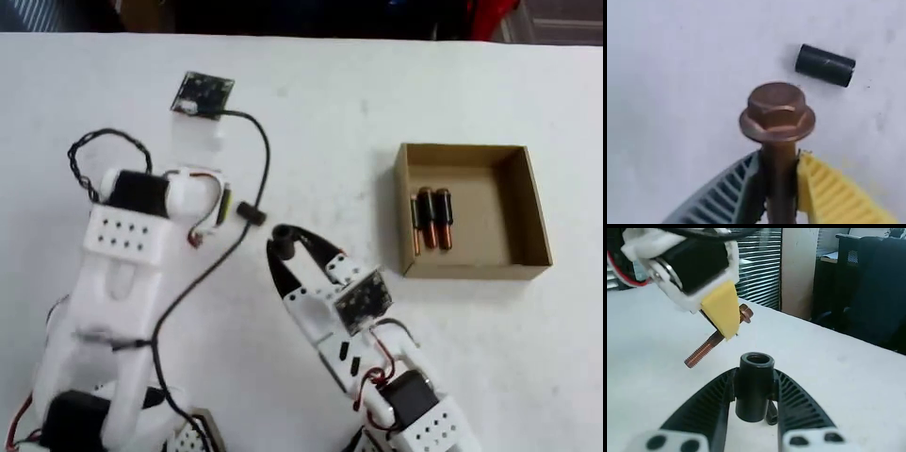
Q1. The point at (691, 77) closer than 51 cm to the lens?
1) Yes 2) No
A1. 1

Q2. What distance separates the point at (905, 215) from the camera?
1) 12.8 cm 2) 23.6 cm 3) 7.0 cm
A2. 2

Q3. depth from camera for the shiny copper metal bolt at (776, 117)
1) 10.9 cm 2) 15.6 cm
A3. 1

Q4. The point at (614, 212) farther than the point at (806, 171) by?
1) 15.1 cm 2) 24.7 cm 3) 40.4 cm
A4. 1

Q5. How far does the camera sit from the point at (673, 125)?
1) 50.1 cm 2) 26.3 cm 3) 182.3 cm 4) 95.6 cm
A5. 2

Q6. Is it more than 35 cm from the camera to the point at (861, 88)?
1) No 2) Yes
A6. 1

